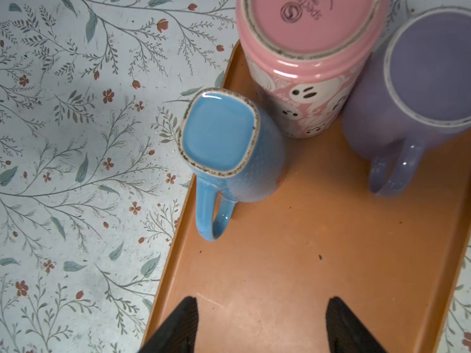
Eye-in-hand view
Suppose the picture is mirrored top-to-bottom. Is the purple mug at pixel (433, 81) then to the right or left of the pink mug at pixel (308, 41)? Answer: right
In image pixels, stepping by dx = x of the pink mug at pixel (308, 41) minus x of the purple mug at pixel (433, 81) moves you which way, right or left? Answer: left
